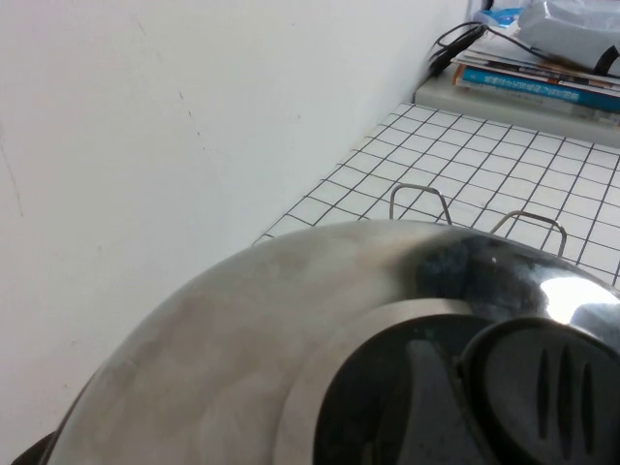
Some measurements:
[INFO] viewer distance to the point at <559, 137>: 1033 millimetres
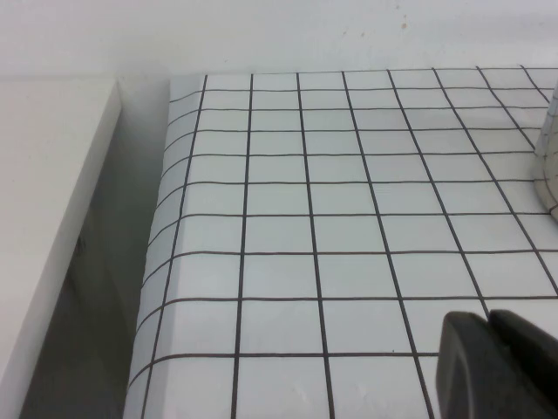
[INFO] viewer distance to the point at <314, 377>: 282 millimetres
